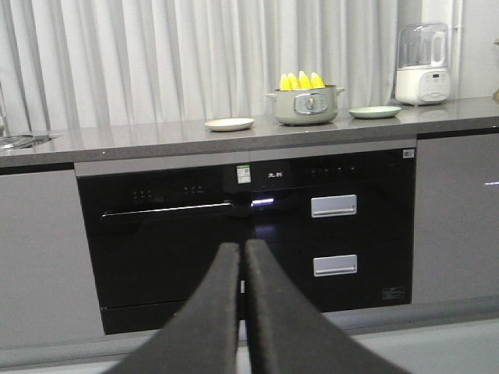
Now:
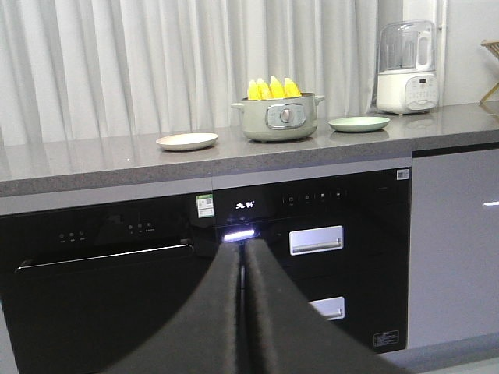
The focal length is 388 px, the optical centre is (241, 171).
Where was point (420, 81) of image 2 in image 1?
[433, 76]
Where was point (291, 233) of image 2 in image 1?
[312, 199]
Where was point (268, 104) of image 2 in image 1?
[296, 93]
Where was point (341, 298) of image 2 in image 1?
[355, 256]
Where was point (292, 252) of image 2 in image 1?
[313, 215]
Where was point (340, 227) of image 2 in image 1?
[354, 196]
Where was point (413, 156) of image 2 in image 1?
[418, 138]
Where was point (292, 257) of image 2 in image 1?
[313, 219]
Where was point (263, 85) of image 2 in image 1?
[292, 78]
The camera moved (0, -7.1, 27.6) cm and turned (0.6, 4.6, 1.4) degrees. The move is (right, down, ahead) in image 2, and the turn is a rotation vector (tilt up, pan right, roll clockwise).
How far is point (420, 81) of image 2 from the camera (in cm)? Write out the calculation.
Match in image 1: (433, 76)
Lens distortion: small
Corrected for the turn = (433, 76) rotated by (-0.6, -4.6, -1.4) degrees = (393, 79)
Parallax in x = 393 − 420 = -27 px
Pixels from centre = 393 − 241 = 152 px
Depth = (focal length × move right − pixels from centre × move ahead) / parallax = (388 × 0 − 152 × 27.6) / (-27) = (0 − 4195.2) / (-27) = -4195.2 / (-27) = 155.4 cm
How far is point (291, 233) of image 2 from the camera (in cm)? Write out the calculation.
Match in image 1: (312, 199)
Lens distortion: small
Corrected for the turn = (312, 199) rotated by (-0.6, -4.6, -1.4) degrees = (281, 201)
Parallax in y = 201 − 233 = -32 px
Pixels from centre = 201 − 171 = 30 px
Depth = (focal length × move down − pixels from centre × move ahead) / parallax = (388 × (-7.1) − 30 × 27.6) / (-32) = (-2754.8 − 828) / (-32) = -3582.8 / (-32) = 112.0 cm
